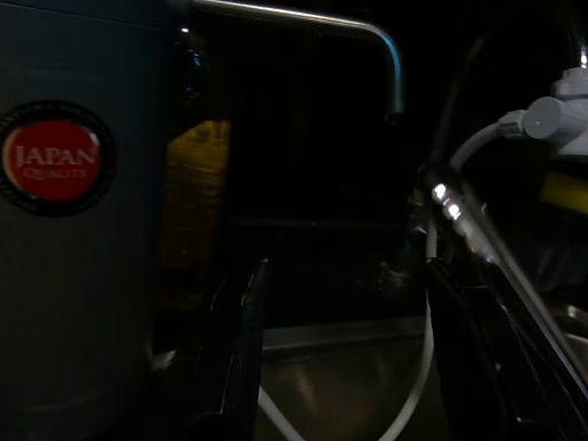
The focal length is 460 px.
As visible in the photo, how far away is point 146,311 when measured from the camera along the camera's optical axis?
260 millimetres

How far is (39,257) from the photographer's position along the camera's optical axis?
196mm

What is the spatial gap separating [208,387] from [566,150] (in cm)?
29.9

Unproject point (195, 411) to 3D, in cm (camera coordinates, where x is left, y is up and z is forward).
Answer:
(1.3, -2.7, 6.3)

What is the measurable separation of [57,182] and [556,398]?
187mm

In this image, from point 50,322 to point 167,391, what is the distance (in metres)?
0.173

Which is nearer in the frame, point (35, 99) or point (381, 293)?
point (35, 99)

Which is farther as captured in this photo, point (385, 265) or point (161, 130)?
point (385, 265)

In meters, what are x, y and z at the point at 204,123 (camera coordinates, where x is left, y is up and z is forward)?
(0.067, 0.073, 0.346)

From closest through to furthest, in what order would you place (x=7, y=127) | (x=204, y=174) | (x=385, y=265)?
1. (x=7, y=127)
2. (x=204, y=174)
3. (x=385, y=265)

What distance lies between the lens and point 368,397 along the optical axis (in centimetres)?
43.2

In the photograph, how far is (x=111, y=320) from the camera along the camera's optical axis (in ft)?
0.761

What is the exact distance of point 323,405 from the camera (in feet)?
1.343

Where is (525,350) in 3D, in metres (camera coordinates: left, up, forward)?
(-0.037, -0.021, 0.070)

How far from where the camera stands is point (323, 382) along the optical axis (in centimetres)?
40.7

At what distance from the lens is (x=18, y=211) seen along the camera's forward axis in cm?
18.5

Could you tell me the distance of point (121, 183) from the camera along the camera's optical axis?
206 millimetres

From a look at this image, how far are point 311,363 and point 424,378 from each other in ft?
0.397

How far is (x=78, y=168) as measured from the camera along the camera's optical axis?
0.189 m

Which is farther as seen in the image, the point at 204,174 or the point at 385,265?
the point at 385,265

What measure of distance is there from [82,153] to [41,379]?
0.114m

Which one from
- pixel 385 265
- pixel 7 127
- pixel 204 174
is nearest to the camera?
pixel 7 127

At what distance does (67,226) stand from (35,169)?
0.092ft
